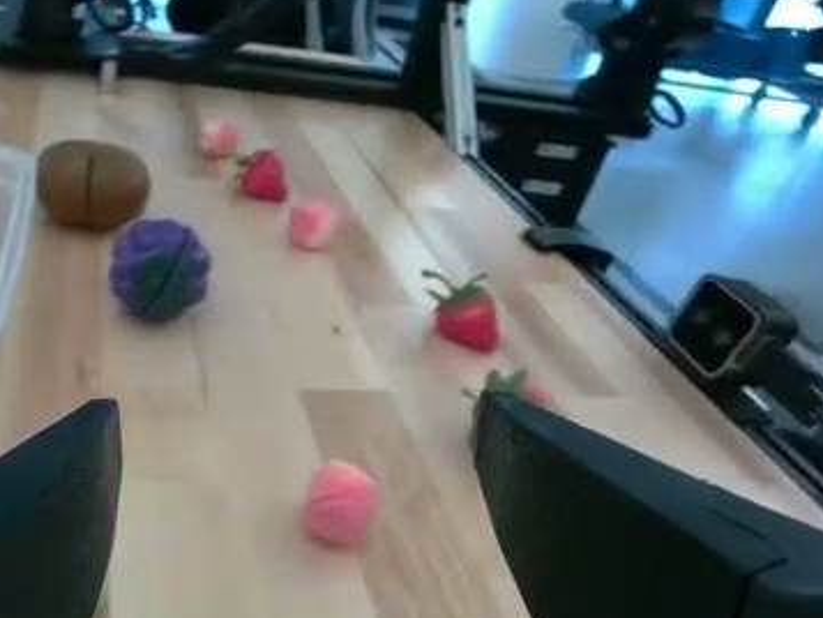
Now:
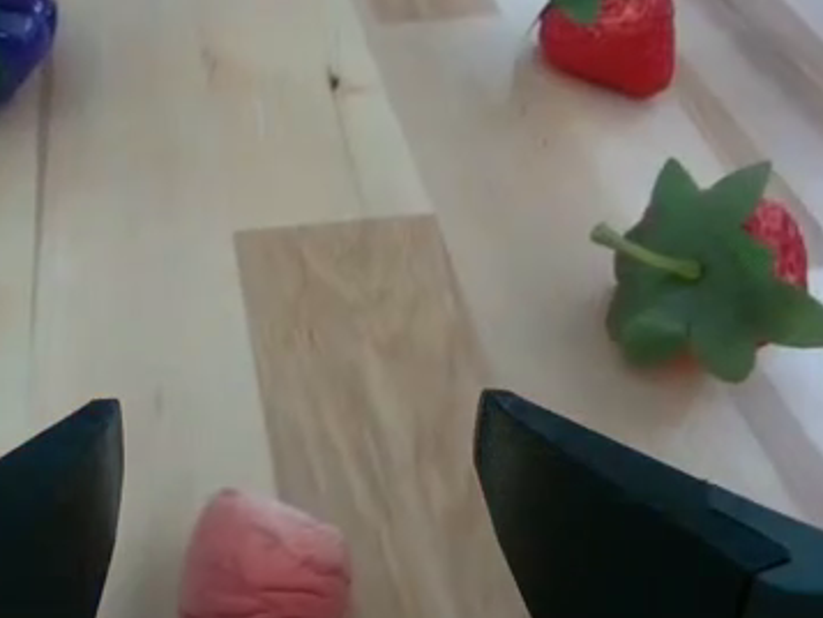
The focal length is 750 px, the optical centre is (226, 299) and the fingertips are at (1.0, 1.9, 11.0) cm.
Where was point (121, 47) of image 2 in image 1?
[227, 301]
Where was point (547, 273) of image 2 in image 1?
[444, 420]
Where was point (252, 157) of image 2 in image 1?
[301, 359]
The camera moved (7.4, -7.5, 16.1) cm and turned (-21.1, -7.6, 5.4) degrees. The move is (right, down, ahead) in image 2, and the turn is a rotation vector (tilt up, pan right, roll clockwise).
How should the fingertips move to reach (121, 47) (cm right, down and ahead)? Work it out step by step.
Match in image 1: (227, 301)
Lens distortion: small
Without the rotation = (227, 301) rotated by (21.1, 7.6, -5.4) degrees = (318, 5)
Shift in x = 318 - 121 = 197 px
Pixels from centre = 318 - 226 = 92 px
Depth = (focal length * move right - pixels from centre * move ahead) / shift = (750 * 7.4 - 92 * 16.1) / 197 = (5550 - 1481.2) / 197 = 4068.8 / 197 = 20.7 cm
Right of the camera = (x - centre x) * depth / focal length = (121 - 226) * 20.7 / 750 = -2.9 cm
Down from the camera = (y - centre y) * depth / focal length = (47 - 299) * 20.7 / 750 = -7.0 cm
Offset = (right, down, depth) - fingertips = (-2.9, -7.0, 20.7) - (1.0, 1.9, 11.0) = (-3.9, -8.9, 9.7) cm
Would the fingertips close on that exact spot? no
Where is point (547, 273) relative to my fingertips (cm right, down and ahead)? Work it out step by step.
Match in image 1: (444, 420)
Lens distortion: small
Without the rotation = (444, 420) rotated by (21.1, 7.6, -5.4) degrees = (560, 112)
Shift in y = 112 - 273 = -161 px
Pixels from centre = 112 - 299 = -187 px
Depth = (focal length * move down - pixels from centre * move ahead) / shift = (750 * (-7.5) - (-187) * 16.1) / (-161) = (-5625 - (-3010.7)) / (-161) = -2614.3 / (-161) = 16.2 cm
Right of the camera = (x - centre x) * depth / focal length = (547 - 226) * 16.2 / 750 = 6.9 cm
Down from the camera = (y - centre y) * depth / focal length = (273 - 299) * 16.2 / 750 = -0.6 cm
Offset = (right, down, depth) - fingertips = (6.9, -0.6, 16.2) - (1.0, 1.9, 11.0) = (5.9, -2.5, 5.2) cm
Would the fingertips close on that exact spot? no
